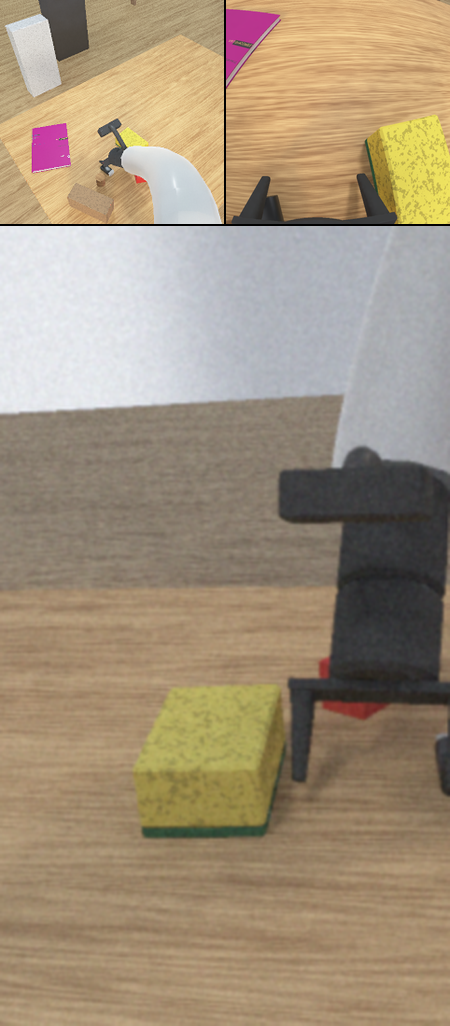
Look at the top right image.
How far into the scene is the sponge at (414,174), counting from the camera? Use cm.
About 11 centimetres.

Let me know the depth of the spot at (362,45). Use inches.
About 8 inches from the camera.

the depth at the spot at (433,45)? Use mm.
The depth is 236 millimetres.

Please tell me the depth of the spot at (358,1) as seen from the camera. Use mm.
Close to 258 millimetres.

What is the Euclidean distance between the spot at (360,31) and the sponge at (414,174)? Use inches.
That's roughly 8 inches.

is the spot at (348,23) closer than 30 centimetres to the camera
yes

